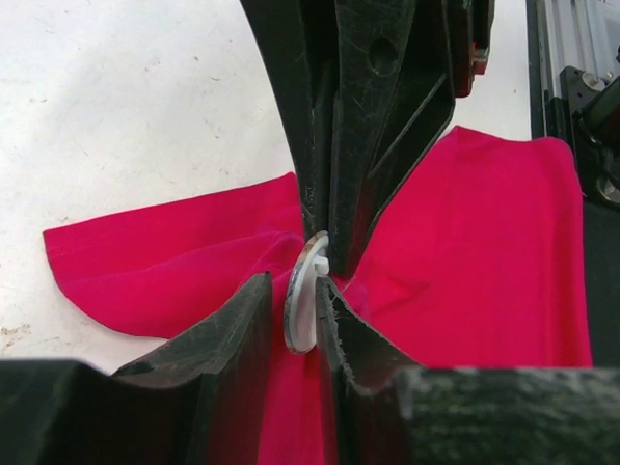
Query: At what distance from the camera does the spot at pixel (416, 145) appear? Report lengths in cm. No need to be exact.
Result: It's about 17 centimetres away.
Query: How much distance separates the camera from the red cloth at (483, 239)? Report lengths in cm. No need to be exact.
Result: 37 centimetres, roughly.
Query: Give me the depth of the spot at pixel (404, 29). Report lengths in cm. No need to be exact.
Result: Approximately 11 centimetres.
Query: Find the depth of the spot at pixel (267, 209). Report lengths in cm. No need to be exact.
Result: 34 centimetres from the camera.
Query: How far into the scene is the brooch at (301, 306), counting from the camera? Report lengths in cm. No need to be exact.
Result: Depth: 15 centimetres.
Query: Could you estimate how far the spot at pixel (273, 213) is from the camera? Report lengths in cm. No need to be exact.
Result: 33 centimetres from the camera.
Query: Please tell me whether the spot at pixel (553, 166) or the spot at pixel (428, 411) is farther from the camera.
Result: The spot at pixel (553, 166), by depth.
